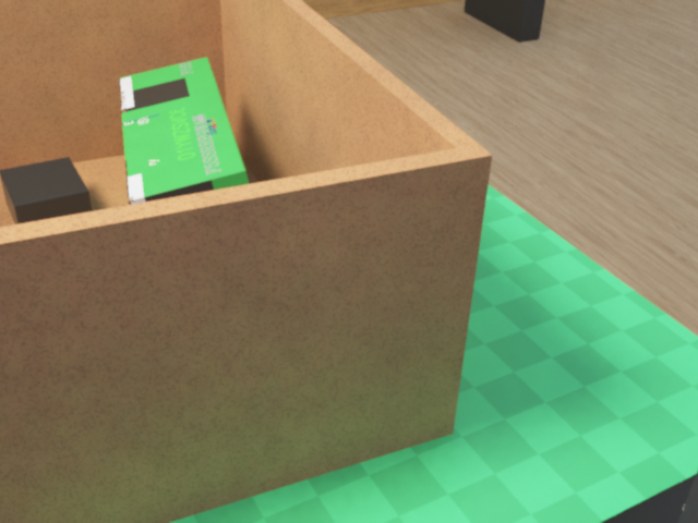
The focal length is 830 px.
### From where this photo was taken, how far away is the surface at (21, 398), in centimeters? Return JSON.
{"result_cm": 32.8}

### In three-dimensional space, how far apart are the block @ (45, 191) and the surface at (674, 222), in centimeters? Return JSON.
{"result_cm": 199.5}

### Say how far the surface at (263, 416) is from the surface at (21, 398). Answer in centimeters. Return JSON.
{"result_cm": 10.9}

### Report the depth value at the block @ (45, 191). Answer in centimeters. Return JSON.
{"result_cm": 59.4}

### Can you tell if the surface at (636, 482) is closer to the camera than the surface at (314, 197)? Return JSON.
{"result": false}

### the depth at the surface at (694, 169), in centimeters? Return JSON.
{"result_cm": 252.4}

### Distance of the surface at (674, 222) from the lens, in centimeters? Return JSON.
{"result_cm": 225.5}

